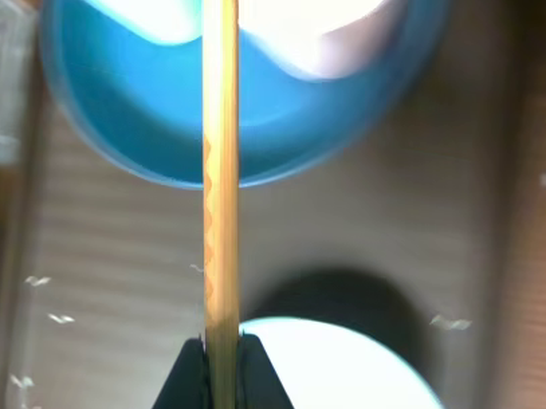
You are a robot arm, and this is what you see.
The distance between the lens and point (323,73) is 239 mm.
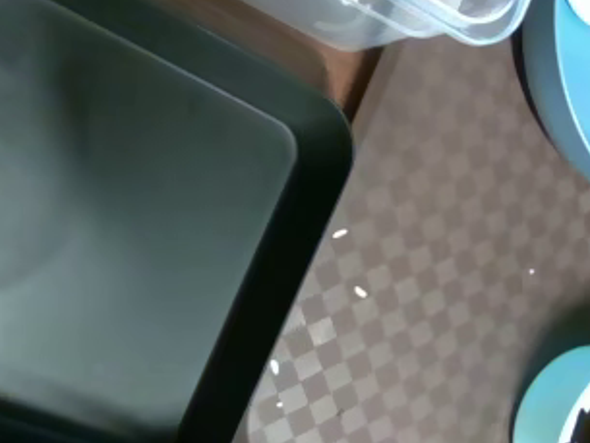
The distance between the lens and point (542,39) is 305 mm.
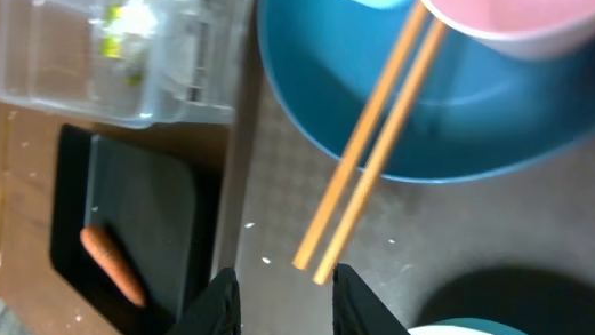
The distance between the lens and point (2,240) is 684 mm.
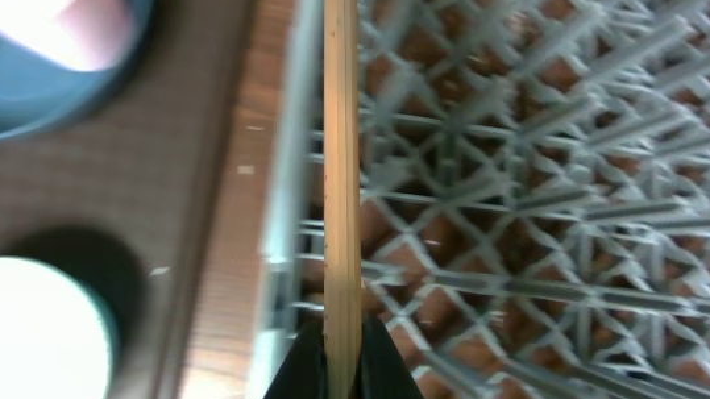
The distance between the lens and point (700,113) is 331 mm.
